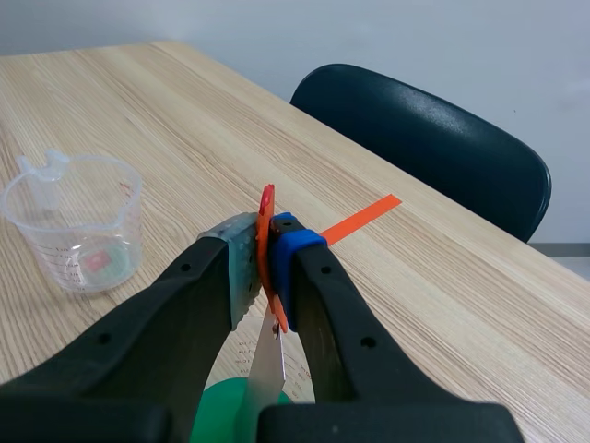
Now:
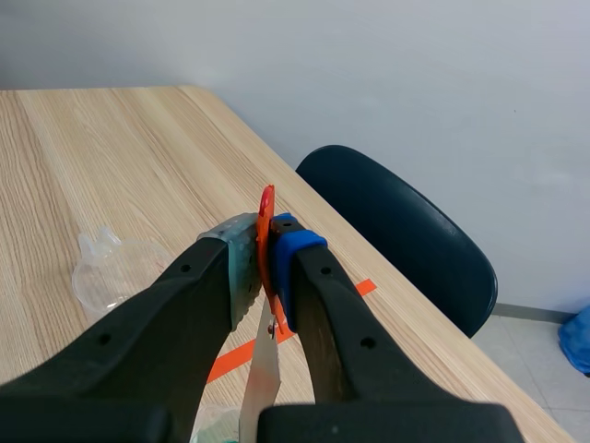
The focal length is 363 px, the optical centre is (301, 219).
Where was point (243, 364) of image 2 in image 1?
hidden
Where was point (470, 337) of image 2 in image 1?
[527, 241]
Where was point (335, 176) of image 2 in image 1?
[334, 98]
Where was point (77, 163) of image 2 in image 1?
[37, 118]
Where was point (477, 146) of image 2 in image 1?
[490, 62]
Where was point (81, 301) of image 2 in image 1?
[11, 219]
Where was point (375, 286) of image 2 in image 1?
[400, 201]
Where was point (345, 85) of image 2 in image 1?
[332, 12]
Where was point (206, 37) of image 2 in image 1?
out of view
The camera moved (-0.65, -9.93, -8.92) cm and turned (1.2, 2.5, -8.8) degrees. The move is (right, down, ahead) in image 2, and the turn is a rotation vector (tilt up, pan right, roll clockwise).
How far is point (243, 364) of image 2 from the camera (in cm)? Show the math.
In image 1: hidden, so can't triangulate
Depth ≈ 40.5 cm
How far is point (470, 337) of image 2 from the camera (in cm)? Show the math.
In image 1: (527, 241)
Lens distortion: small
Without the rotation = (527, 241) rotated by (-1.2, -2.5, 8.8) degrees = (500, 280)
Disparity in y = 280 - 337 = -57 px
Pixels from centre = 280 - 219 = 61 px
Depth = (focal length · move down - pixels from centre · move ahead) / disparity = (363 · (-9.93) - 61 · (-8.92)) / (-57) = (-3604.59 - (-544.12)) / (-57) = -3060.47 / (-57) = 53.7 cm
